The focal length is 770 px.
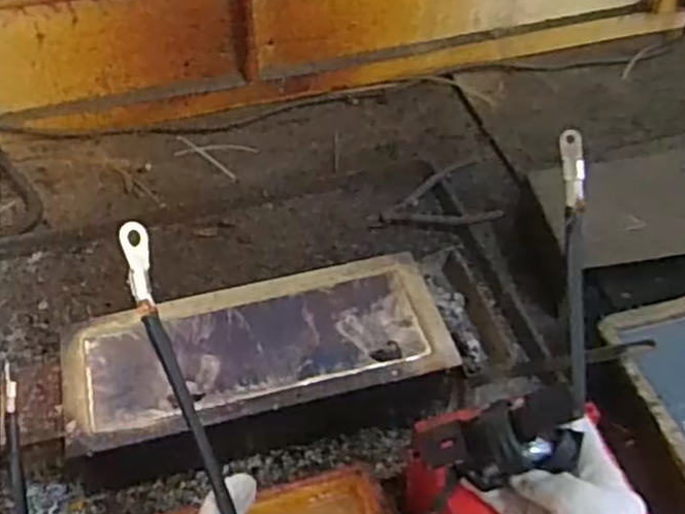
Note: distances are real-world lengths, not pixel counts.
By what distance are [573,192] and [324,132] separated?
61.4cm

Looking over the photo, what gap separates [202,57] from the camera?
1.070 m

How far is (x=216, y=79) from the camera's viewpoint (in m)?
1.097

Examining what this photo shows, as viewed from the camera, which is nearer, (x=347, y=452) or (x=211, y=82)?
(x=347, y=452)

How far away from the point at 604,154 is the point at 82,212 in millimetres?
696

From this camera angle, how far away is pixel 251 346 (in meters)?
0.703

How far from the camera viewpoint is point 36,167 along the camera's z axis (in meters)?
1.017

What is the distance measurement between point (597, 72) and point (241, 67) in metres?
0.553

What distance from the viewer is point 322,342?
0.702m

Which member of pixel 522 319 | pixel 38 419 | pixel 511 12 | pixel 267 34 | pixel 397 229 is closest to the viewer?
pixel 38 419

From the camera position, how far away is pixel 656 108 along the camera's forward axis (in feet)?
3.903

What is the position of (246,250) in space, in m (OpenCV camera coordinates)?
(-0.113, -0.008, 0.895)

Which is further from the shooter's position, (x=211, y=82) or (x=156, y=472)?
(x=211, y=82)

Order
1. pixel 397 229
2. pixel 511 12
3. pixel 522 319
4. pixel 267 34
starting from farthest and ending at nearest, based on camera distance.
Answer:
1. pixel 511 12
2. pixel 267 34
3. pixel 397 229
4. pixel 522 319

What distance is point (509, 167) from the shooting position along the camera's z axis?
41.38 inches

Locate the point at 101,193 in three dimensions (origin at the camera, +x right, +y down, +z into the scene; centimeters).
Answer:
(-31.6, -8.3, 99.2)

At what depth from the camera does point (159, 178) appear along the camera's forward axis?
3.294 feet

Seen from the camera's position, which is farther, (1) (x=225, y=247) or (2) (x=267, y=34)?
(2) (x=267, y=34)

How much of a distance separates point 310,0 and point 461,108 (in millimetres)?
271

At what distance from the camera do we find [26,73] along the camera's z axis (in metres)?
1.016

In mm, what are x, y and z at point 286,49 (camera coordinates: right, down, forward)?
(-80, -296, 1093)

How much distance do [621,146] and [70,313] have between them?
2.473 ft

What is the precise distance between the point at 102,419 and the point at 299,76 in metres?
0.656
